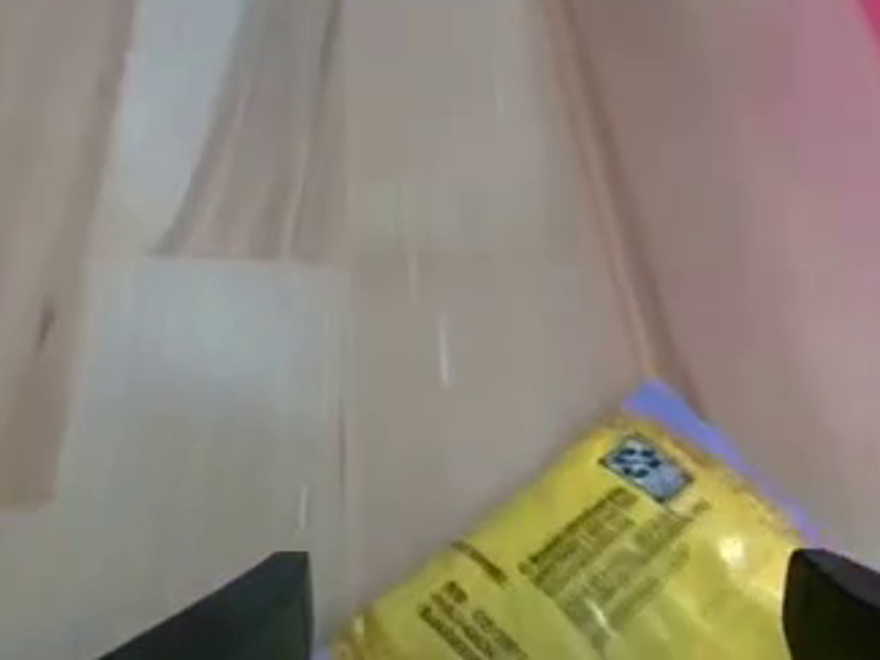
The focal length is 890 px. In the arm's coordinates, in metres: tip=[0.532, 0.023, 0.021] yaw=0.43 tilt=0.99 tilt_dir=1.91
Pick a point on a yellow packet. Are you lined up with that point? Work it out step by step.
Yellow packet: at (577, 642)
Where the gripper would land if it went straight down: (553, 646)
Error right in the image ~ 0.003 m
Error up in the image ~ 0.001 m
Image right, in the arm's axes = (cos(yaw), sin(yaw)) = (cos(0.43), sin(0.43)) = (0.909, 0.417)
Image up, in the arm's axes = (-sin(yaw), cos(yaw)) = (-0.417, 0.909)
Move = error right * image right + error up * image up = 0.003 * (0.909, 0.417) + 0.001 * (-0.417, 0.909) = (0.002, 0.002) m
New position = tip + move = (0.532, 0.023) + (0.002, 0.002) = (0.534, 0.025) m
Distance to move = sqrt(0.002**2 + 0.002**2) = 0.003 m
Lined up (within 0.02 m)? 0.003 < 0.02, so yes
